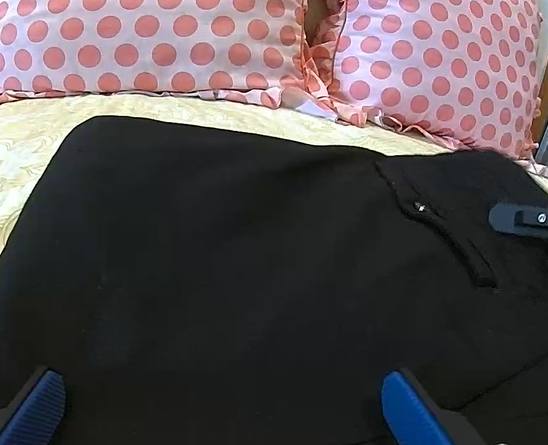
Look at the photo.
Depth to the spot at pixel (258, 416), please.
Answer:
I'd estimate 10.4 cm.
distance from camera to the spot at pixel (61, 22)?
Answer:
36.4 cm.
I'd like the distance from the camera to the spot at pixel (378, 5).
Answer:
Roughly 47.1 cm from the viewpoint.
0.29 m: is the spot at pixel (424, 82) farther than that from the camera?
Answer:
Yes
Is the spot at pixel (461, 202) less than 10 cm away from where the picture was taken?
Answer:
No
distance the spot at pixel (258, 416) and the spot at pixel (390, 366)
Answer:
About 5.3 cm, straight-line.
